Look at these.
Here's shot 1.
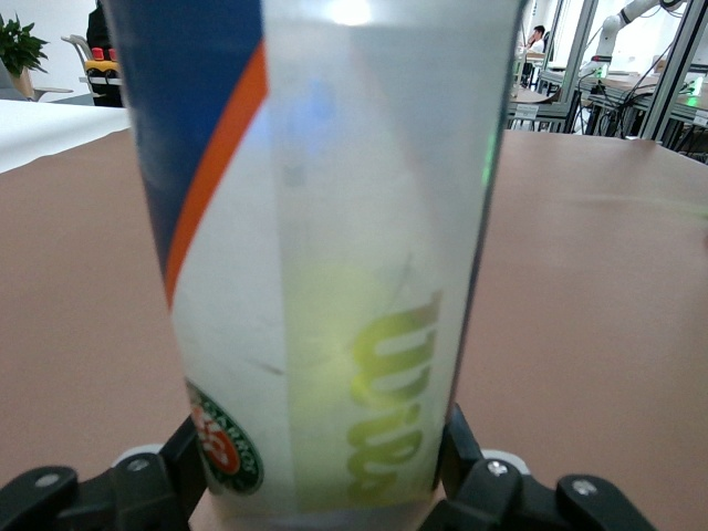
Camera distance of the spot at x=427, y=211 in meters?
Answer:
It's roughly 0.073 m from the lens.
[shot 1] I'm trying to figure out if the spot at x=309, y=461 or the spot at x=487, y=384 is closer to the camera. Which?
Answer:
The spot at x=309, y=461 is nearer the lens.
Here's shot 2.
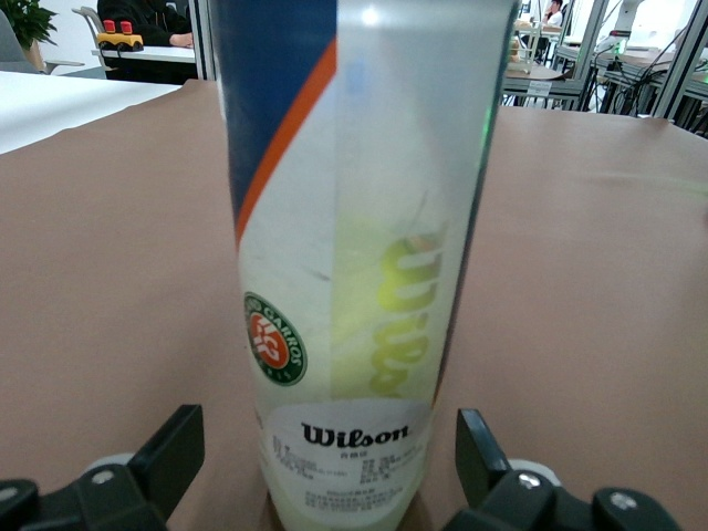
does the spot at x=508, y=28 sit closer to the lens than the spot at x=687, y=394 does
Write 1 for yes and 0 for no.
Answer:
1
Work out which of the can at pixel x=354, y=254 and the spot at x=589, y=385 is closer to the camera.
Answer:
The can at pixel x=354, y=254.
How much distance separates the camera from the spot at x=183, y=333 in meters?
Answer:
Its depth is about 0.296 m.
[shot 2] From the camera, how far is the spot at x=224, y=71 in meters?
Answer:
0.092 m.
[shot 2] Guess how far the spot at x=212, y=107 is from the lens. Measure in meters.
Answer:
Roughly 0.877 m.
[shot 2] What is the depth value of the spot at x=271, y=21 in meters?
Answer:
About 0.078 m.
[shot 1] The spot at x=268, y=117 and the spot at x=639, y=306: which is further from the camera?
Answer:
The spot at x=639, y=306 sits farther back.
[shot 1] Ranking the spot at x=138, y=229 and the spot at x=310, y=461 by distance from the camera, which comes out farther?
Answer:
The spot at x=138, y=229.
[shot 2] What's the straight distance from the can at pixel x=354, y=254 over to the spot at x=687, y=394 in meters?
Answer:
That's roughly 0.284 m.
